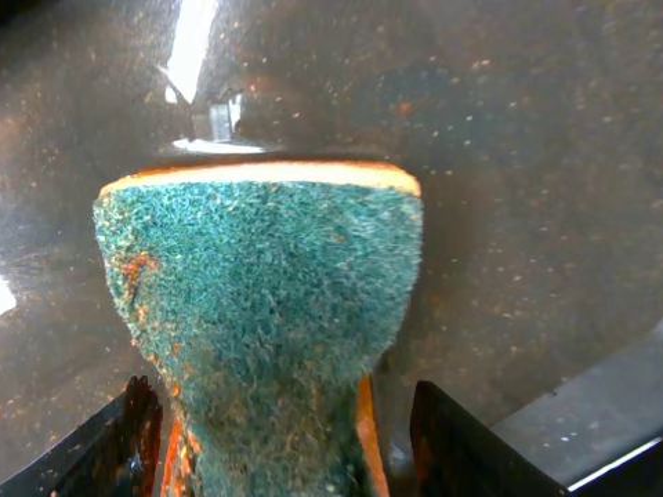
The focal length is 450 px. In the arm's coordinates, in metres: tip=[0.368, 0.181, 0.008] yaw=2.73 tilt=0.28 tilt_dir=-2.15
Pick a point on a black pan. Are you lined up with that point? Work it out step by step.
Black pan: pixel (561, 164)
Spot straight below the gripper: (281, 408)
Offset right in the picture ≈ 0.067 m
Offset up in the picture ≈ 0.052 m
Picture right, in the arm's axes = (cos(yaw), sin(yaw)) = (cos(2.73), sin(2.73)) = (-0.916, 0.400)
Picture up, in the arm's axes = (-sin(yaw), cos(yaw)) = (-0.400, -0.916)
Move = offset right * picture right + offset up * picture up = 0.067 * (-0.916, 0.400) + 0.052 * (-0.400, -0.916) = (-0.082, -0.021) m
New position = tip + move = (0.368, 0.181) + (-0.082, -0.021) = (0.286, 0.160) m
Length of the move = sqrt((-0.082)^2 + (-0.021)^2) = 0.085 m
Lined up (within 0.02 m)? 0.085 >= 0.02, so no
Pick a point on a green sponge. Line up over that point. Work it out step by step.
Green sponge: pixel (256, 304)
Spot straight below the gripper: (281, 408)
Offset right in the picture ≈ -0.005 m
Offset up in the picture ≈ 0.027 m
Picture right, in the arm's axes = (cos(yaw), sin(yaw)) = (cos(2.73), sin(2.73)) = (-0.916, 0.400)
Picture up, in the arm's axes = (-sin(yaw), cos(yaw)) = (-0.400, -0.916)
Move = offset right * picture right + offset up * picture up = -0.005 * (-0.916, 0.400) + 0.027 * (-0.400, -0.916) = (-0.006, -0.027) m
New position = tip + move = (0.368, 0.181) + (-0.006, -0.027) = (0.362, 0.154) m
Length of the move = sqrt((-0.006)^2 + (-0.027)^2) = 0.028 m
Lined up before the move (within 0.02 m)? 0.028 >= 0.02, so no
